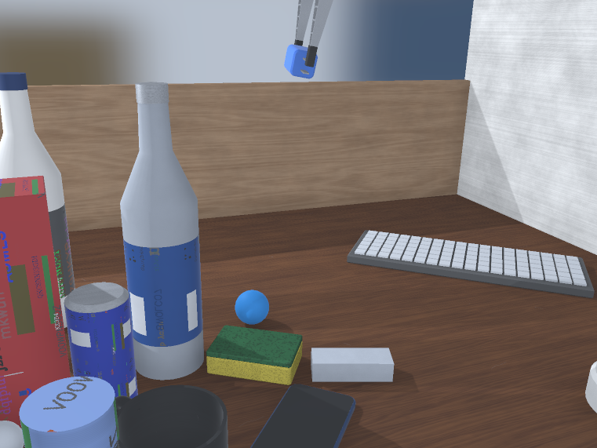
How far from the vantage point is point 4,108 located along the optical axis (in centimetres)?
61.0

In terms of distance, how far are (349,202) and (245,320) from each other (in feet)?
1.87

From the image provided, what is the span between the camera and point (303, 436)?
50.0 cm

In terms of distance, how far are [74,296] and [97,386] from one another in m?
0.30

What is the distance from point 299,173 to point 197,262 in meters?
0.59

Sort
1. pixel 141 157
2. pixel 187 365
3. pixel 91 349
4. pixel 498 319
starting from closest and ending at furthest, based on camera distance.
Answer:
pixel 91 349 < pixel 141 157 < pixel 187 365 < pixel 498 319

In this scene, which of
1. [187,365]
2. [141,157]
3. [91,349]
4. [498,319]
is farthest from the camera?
[498,319]

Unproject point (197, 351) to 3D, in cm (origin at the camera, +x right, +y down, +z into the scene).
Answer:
(-10.9, 13.8, 60.5)

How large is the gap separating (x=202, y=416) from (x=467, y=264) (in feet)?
1.75

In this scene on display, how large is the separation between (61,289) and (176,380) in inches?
7.81

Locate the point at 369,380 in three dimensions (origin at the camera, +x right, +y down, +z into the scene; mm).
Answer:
(75, 167, 595)

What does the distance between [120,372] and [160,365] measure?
99 mm

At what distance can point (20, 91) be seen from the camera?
609 millimetres

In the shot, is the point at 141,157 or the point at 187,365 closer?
the point at 141,157

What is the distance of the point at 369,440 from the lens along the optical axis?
0.51 m

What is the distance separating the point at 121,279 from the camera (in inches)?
32.47

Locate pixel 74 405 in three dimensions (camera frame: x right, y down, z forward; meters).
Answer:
(-0.075, 0.061, 0.187)

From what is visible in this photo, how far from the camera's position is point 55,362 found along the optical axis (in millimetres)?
502

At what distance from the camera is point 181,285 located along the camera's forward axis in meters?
0.56

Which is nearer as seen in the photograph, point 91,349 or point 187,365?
point 91,349

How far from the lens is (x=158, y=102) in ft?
1.71

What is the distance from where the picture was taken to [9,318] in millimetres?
474
